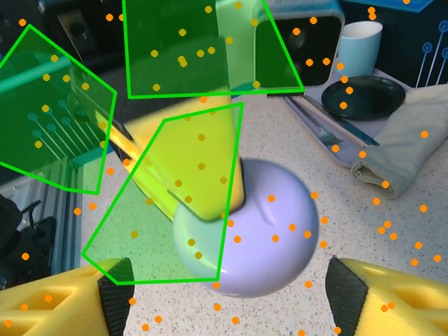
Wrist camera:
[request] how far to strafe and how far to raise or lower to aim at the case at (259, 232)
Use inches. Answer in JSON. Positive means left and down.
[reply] {"left_in": -0.4, "down_in": -0.7}
